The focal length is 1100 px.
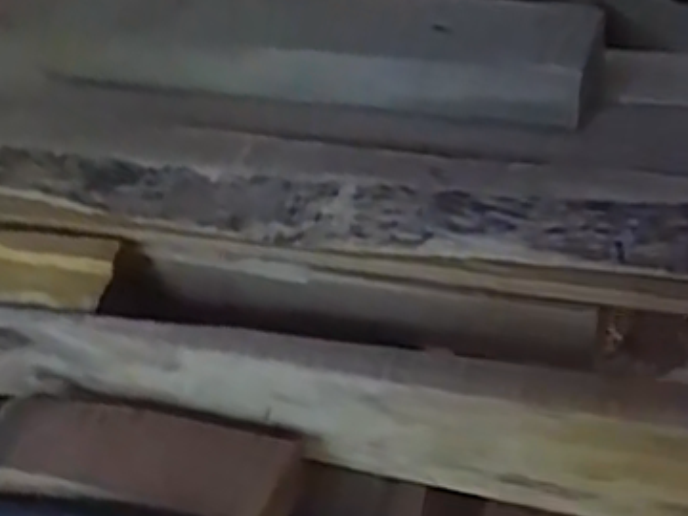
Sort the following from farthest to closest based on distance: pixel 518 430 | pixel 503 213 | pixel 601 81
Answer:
1. pixel 601 81
2. pixel 503 213
3. pixel 518 430

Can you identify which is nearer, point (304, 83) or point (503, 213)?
point (503, 213)

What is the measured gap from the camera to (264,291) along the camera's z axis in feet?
1.815

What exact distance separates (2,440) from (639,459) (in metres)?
0.270

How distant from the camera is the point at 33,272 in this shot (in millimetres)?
554

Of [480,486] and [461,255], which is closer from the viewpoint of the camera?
[480,486]

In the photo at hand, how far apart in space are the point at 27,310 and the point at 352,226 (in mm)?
163

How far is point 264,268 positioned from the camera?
1.800ft

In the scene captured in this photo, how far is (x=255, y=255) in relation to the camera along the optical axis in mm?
549

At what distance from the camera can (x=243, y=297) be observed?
55.8 centimetres

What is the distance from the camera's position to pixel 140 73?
0.663 meters

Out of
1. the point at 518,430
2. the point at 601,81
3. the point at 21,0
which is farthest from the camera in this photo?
the point at 21,0

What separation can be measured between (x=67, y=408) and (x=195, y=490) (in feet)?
0.262

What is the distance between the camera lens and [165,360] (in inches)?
19.69

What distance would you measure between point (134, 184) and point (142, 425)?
0.144 m

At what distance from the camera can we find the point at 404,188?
0.528 m

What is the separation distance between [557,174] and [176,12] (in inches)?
10.76

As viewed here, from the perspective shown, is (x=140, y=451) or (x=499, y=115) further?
(x=499, y=115)

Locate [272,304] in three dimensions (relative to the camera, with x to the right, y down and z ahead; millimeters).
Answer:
(-37, 24, 555)

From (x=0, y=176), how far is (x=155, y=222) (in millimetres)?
100

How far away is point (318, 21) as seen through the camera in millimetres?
684

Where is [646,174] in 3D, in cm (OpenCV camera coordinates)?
(14.0, -3.8, 51.6)

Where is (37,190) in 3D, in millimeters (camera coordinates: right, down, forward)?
(-165, -36, 591)
